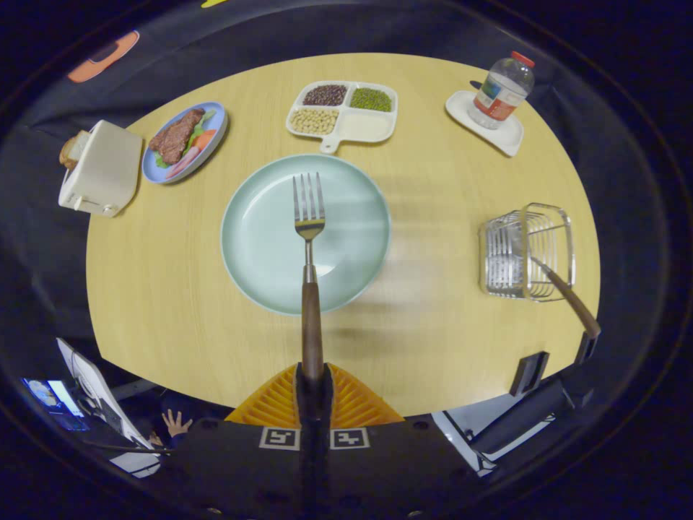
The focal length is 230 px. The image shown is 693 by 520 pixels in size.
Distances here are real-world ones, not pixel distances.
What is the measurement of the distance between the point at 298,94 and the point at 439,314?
46.4 centimetres

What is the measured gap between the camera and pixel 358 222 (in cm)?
27.5

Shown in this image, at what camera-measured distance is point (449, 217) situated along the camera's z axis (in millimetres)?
276

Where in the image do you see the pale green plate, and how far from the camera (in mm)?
[258, 246], 279 mm

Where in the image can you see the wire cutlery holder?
[528,252]

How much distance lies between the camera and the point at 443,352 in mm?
258

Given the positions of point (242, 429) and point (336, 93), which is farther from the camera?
point (336, 93)

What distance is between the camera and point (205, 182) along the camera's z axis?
0.990 ft

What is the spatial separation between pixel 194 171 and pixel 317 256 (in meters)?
0.279

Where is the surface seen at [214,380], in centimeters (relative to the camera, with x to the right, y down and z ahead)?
(-19.9, 21.7, 27.0)

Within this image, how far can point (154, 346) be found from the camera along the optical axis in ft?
0.922

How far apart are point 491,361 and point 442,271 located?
173 mm

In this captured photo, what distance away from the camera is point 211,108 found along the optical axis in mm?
286

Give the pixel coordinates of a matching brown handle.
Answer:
(569, 297)

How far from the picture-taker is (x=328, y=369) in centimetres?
12.7

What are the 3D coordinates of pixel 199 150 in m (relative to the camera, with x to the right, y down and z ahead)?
(-0.236, -0.212, 0.285)

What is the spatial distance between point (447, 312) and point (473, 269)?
7.0 cm

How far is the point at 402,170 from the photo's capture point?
0.285 m

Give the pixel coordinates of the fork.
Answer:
[308, 246]

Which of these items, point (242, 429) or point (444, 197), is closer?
point (242, 429)

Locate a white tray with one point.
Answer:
(510, 136)
